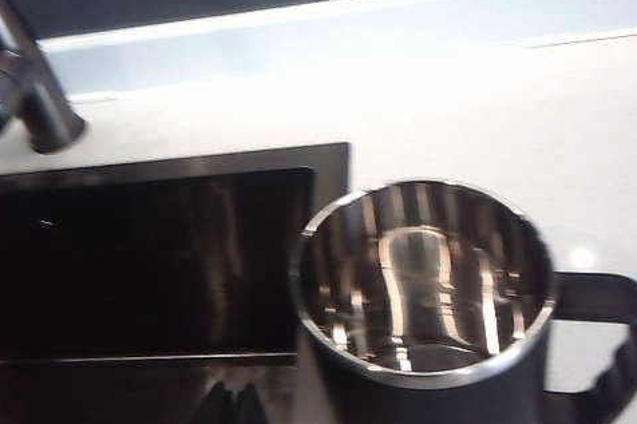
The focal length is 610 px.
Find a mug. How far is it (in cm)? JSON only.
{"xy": [430, 294], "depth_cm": 23.6}
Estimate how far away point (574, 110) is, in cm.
41.1
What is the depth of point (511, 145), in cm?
39.8
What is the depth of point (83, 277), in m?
0.499
